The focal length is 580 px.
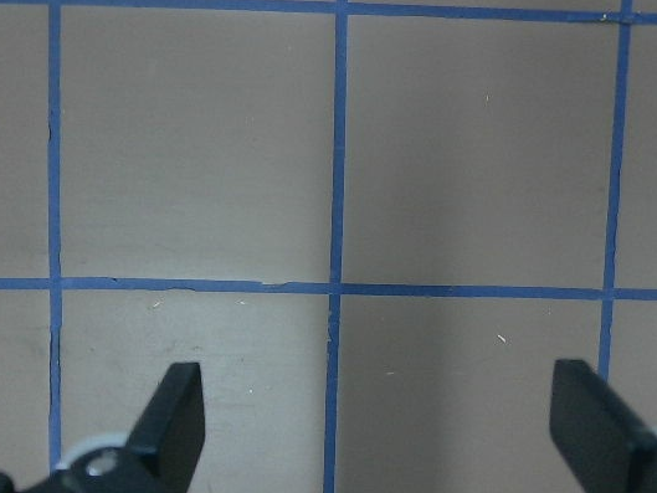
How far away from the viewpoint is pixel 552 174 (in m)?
0.499

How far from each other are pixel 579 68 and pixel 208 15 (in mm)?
320

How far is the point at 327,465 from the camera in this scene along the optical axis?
1.687 feet

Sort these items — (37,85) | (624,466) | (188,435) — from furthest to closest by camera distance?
(37,85) > (188,435) > (624,466)

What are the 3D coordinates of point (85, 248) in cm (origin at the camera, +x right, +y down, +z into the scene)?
(-20.8, 0.2, 49.8)

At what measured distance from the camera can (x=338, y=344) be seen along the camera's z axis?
19.95 inches

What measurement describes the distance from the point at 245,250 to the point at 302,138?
0.353 feet

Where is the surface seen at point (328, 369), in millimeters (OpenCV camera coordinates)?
(0, 107, 508)

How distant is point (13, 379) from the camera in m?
0.505

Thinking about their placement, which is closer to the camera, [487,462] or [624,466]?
[624,466]

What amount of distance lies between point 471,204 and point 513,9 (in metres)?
0.170

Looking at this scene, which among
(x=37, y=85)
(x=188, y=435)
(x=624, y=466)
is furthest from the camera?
(x=37, y=85)

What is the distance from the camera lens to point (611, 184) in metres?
0.500

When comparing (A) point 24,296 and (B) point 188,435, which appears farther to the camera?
(A) point 24,296

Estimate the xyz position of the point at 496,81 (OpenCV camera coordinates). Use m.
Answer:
(0.144, -0.142, 0.493)

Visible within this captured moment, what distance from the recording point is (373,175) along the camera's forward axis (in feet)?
1.631

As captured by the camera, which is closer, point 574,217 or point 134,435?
point 134,435

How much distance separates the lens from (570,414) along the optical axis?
132 mm

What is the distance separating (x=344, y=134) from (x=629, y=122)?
247 mm

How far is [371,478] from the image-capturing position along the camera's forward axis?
515mm

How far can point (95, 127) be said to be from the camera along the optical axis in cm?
49.0

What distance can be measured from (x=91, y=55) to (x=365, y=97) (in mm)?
234

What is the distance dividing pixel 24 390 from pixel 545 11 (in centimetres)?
55.4
